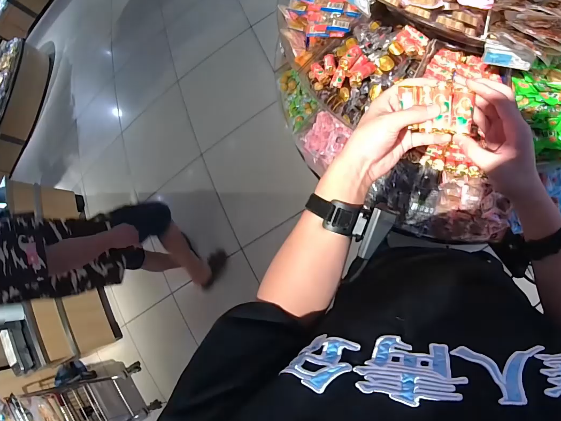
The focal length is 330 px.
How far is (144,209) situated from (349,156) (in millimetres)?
1138

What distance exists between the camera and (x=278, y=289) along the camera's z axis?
15.21 inches

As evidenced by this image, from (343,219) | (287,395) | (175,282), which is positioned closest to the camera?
(287,395)

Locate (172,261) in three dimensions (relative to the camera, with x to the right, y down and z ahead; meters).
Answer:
(-0.534, 0.240, 1.529)

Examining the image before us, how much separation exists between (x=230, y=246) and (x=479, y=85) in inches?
61.70

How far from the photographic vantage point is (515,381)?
17.6cm

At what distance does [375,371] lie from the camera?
0.745 ft

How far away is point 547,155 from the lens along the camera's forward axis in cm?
51.7

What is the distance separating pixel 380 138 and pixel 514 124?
0.152 metres

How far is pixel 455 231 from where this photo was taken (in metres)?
0.784

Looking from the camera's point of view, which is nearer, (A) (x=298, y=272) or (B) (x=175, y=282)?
(A) (x=298, y=272)

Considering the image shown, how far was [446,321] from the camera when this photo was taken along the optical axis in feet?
0.901

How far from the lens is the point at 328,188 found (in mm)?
380

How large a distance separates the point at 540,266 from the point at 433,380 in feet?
0.774

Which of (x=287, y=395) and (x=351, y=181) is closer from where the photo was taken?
(x=287, y=395)

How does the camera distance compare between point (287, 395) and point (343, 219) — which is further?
point (343, 219)

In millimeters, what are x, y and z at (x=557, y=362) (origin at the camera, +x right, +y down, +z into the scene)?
(216, 136, 180)

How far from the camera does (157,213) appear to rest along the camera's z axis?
1.346 metres

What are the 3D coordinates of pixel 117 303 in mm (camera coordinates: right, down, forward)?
(-1160, 618, 2007)

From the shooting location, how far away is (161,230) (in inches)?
54.65

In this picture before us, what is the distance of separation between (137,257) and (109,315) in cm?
95.6

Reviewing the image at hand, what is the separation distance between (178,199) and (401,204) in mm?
1429

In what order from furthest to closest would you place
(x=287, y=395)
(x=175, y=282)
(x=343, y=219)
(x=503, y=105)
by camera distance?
(x=175, y=282) > (x=343, y=219) > (x=503, y=105) > (x=287, y=395)
